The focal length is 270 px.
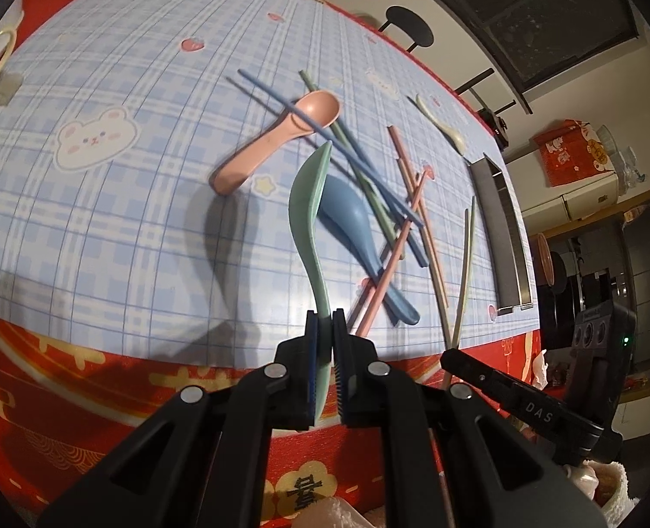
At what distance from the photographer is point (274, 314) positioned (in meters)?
0.165

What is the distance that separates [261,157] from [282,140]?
0.95 inches

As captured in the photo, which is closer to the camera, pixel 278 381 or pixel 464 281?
pixel 278 381

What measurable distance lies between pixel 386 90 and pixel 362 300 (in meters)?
0.314

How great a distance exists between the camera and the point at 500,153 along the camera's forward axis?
2.129ft

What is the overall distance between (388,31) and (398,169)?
120.1cm

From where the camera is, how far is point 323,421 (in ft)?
0.541

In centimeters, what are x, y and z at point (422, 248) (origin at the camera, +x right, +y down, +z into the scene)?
(10.2, -1.6, 26.6)

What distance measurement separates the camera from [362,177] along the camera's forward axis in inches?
9.32

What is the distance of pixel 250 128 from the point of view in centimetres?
18.5

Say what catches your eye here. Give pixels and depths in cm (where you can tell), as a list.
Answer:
- pink spoon (279, 136): 17.6 cm
- blue spoon (358, 218): 20.2 cm
- tablecloth (106, 218): 11.7 cm
- blue chopstick (323, 132): 20.5 cm
- green spoon (307, 201)

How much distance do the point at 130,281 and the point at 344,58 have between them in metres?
0.373

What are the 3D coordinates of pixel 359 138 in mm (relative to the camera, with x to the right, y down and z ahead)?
(36, -131, 256)

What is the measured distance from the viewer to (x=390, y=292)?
216 millimetres

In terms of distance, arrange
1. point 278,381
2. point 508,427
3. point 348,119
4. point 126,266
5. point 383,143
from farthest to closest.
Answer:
point 383,143 > point 348,119 > point 126,266 > point 278,381 > point 508,427

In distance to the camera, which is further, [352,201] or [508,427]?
[352,201]

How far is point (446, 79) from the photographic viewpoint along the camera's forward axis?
3.788 feet

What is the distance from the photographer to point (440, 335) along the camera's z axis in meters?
0.254
